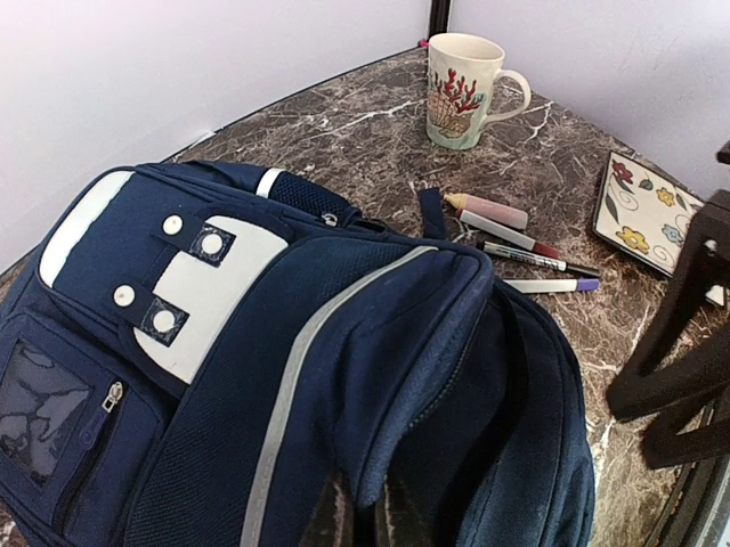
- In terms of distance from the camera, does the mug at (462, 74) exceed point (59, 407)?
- Yes
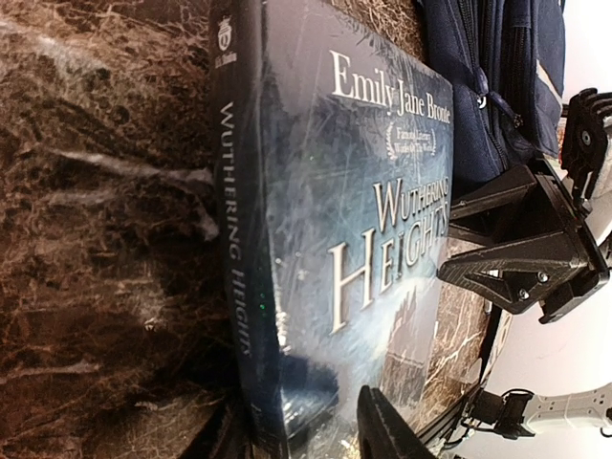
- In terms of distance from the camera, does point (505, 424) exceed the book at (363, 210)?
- Yes
